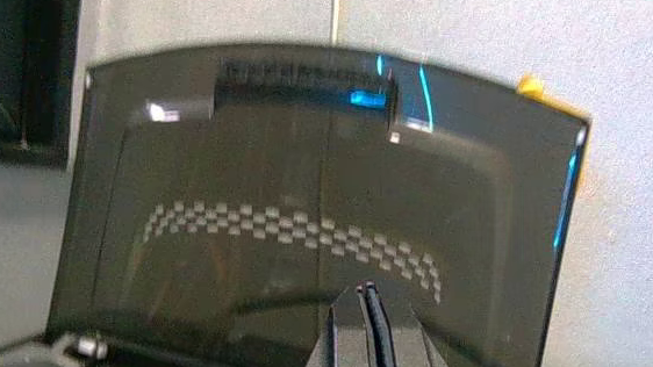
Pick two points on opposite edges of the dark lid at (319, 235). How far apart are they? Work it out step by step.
Actual size ≈ 41.8 cm
Edge pixels: (73, 183), (554, 286)
Apparent size = √((554 - 73)² + (286 - 183)²) = 492 px
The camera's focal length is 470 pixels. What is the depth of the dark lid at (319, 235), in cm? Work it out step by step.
Depth = focal length × actual size / apparent size = 470 × 41.8 / 492 = 39.9 cm
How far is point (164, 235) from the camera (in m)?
0.419
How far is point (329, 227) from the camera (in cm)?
37.8
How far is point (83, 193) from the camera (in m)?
0.435
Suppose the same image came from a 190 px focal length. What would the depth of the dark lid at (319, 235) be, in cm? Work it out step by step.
Depth = focal length × actual size / apparent size = 190 × 41.8 / 492 = 16.1 cm
